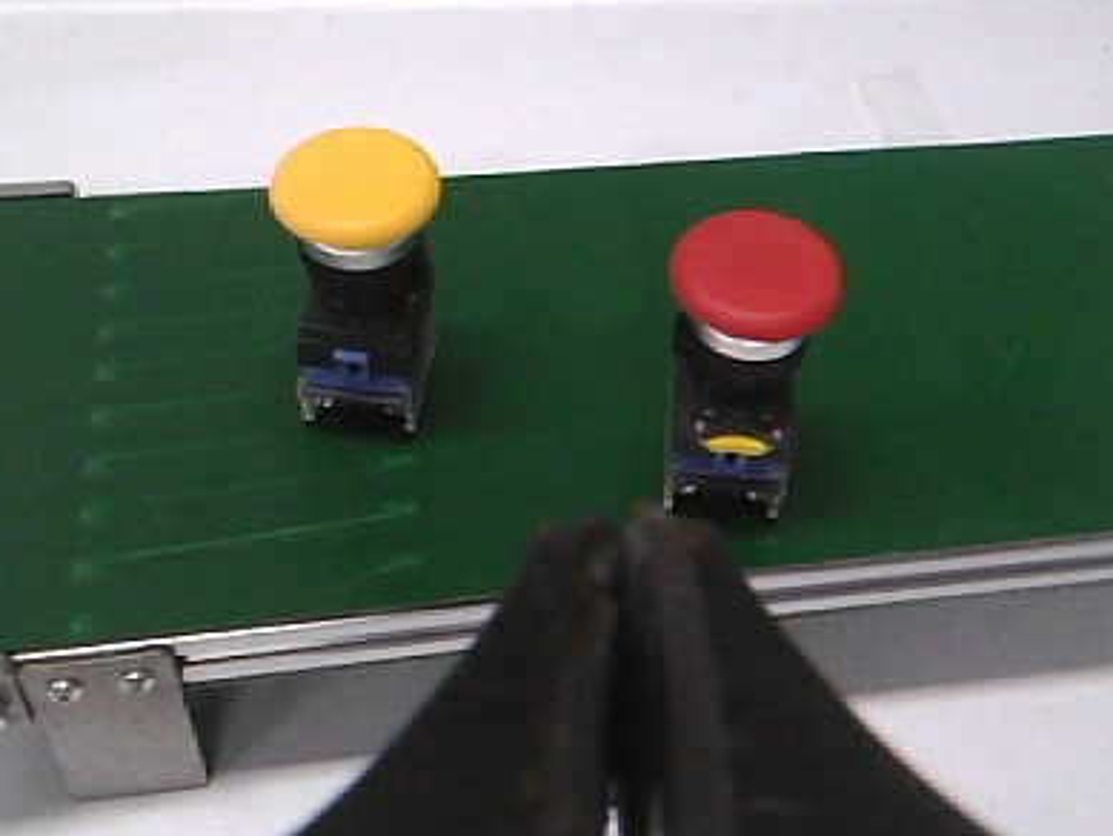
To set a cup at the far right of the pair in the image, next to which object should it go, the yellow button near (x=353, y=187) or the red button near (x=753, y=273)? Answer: The red button.
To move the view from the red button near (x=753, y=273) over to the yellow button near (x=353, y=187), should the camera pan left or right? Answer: Left.
